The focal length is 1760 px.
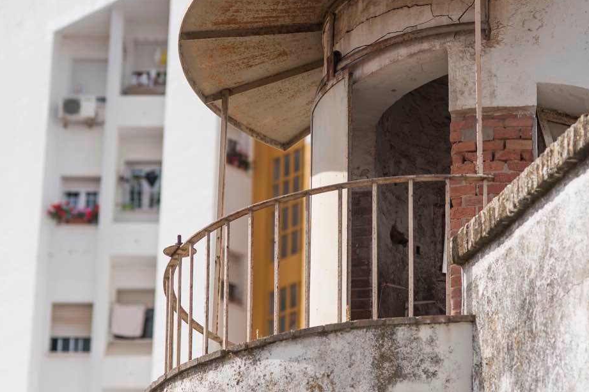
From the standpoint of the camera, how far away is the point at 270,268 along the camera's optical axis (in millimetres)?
44990

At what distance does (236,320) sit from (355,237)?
2982 cm

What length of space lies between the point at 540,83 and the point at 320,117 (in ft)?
6.36

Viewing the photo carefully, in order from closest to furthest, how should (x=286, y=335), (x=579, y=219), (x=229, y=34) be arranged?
(x=579, y=219)
(x=286, y=335)
(x=229, y=34)

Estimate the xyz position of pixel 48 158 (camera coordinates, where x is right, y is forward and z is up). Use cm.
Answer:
(-622, 4470, 94)

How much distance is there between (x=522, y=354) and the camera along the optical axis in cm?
887

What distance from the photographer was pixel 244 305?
4372cm

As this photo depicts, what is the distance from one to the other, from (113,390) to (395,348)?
1286 inches

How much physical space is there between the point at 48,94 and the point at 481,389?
36.7m

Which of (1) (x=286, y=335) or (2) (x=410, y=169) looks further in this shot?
(2) (x=410, y=169)

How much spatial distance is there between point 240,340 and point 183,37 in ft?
107

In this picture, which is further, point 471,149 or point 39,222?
point 39,222

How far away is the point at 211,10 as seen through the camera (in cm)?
1291

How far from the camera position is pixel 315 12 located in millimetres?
13002

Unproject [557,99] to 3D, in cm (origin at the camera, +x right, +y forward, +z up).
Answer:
(176, 1172, 65)

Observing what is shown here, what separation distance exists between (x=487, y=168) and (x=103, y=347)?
31584mm

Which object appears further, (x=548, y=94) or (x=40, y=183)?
(x=40, y=183)

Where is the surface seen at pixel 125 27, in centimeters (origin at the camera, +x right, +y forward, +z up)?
(-435, 4533, 435)

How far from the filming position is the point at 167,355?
37.4 feet

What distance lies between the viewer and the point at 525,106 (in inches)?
449

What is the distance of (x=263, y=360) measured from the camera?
1018 cm

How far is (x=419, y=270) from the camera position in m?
13.9

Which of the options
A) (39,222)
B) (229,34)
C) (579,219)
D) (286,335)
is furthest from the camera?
(39,222)
